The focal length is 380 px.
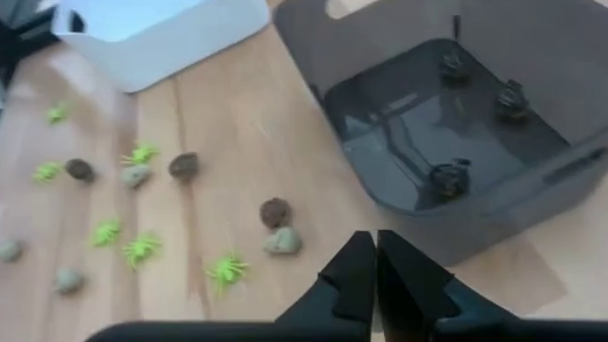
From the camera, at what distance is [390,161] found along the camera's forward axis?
258 millimetres

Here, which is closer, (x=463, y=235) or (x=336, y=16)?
(x=463, y=235)

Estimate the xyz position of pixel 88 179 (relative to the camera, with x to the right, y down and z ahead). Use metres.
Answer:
(-0.195, 0.008, 0.358)

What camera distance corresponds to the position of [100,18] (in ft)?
1.477

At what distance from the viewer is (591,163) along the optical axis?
156 mm

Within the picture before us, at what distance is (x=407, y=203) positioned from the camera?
234 millimetres

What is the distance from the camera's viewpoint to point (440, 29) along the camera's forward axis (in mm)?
299

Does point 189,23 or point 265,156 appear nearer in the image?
point 265,156

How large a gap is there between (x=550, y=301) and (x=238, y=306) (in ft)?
0.567

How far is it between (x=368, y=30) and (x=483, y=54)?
0.289ft

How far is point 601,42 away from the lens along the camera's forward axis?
0.561 feet

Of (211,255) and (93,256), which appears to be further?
(93,256)

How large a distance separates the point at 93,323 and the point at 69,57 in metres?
0.402

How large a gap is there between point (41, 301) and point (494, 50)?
375 mm

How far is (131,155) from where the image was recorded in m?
0.357

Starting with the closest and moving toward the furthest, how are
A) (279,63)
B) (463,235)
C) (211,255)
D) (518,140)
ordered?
1. (463,235)
2. (518,140)
3. (211,255)
4. (279,63)

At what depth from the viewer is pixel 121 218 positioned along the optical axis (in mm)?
313

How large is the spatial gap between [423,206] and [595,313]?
10.1 cm

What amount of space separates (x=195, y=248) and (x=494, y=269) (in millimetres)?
194

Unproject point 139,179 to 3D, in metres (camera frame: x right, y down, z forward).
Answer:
(-0.137, 0.007, 0.326)

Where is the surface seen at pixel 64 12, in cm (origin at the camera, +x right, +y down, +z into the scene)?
(-23.9, -15.9, 39.9)

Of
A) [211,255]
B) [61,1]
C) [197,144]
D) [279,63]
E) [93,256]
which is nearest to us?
[211,255]

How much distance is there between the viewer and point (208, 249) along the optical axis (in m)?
0.267
